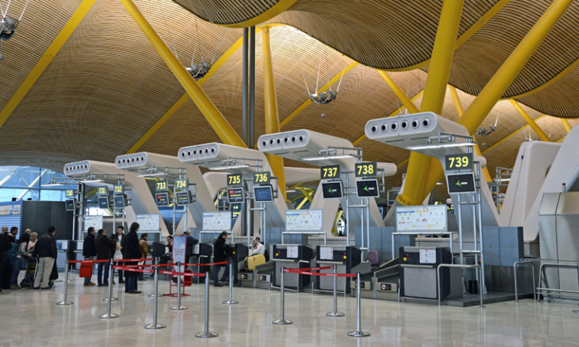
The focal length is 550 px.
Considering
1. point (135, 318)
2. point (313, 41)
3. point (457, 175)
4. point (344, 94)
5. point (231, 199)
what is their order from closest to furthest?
point (135, 318), point (457, 175), point (231, 199), point (313, 41), point (344, 94)

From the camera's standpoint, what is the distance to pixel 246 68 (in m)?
21.5

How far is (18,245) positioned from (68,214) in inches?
417

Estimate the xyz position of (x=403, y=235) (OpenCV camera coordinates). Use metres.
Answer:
(3.02, 1.65, 14.45)

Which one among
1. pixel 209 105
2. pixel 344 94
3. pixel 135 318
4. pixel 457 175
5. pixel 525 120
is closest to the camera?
pixel 135 318

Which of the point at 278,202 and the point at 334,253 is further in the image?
the point at 278,202

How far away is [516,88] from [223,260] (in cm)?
1776

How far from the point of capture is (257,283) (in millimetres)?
14773

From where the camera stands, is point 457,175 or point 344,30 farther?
point 344,30

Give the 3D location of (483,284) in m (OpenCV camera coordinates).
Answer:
(4.33, 2.47, 12.19)

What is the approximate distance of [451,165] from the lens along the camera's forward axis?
1152cm

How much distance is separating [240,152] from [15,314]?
8202mm

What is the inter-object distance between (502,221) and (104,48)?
62.9 feet

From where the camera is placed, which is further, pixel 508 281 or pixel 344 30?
pixel 344 30

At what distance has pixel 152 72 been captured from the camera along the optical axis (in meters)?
28.6

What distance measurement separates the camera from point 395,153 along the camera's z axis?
48.2 m

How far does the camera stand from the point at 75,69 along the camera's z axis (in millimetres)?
26062

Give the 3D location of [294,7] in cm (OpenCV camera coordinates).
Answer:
(16, -555, 1828)

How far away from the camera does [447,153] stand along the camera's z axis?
12164 millimetres

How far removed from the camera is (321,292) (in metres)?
13.3

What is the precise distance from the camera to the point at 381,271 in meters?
12.5

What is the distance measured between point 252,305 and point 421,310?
3.24 meters

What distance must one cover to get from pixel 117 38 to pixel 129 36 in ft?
1.86
